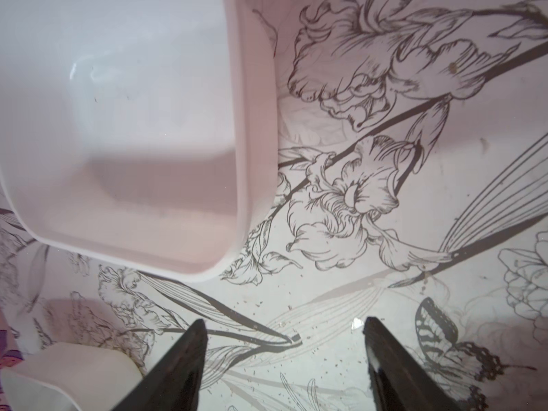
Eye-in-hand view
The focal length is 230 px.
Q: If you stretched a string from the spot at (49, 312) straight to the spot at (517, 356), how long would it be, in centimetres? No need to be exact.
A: Approx. 57 centimetres
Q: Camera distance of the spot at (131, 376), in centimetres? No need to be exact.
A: Approx. 30 centimetres
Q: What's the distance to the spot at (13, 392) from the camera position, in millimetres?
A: Approx. 385 millimetres
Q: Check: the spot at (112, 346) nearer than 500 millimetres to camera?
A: Yes
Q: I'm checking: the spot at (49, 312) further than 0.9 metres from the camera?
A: No
